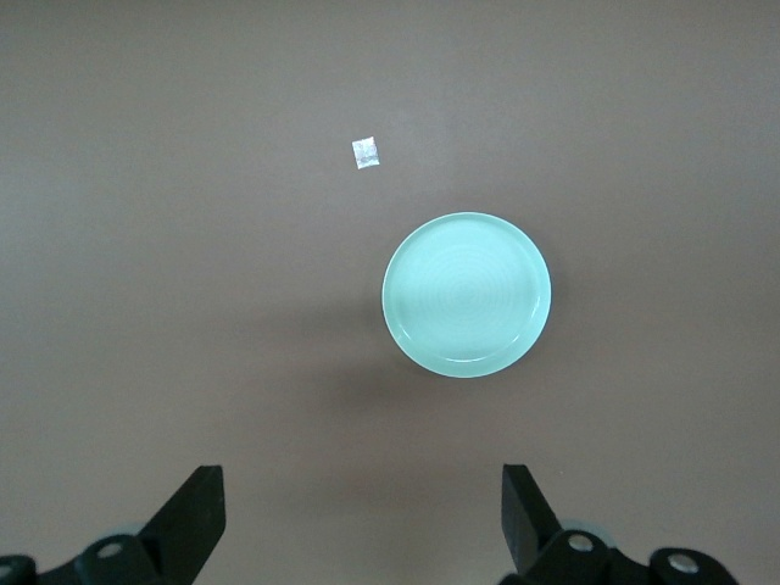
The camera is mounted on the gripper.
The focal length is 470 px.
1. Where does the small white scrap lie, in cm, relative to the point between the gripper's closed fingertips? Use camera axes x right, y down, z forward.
[-1.8, -21.2, 34.1]
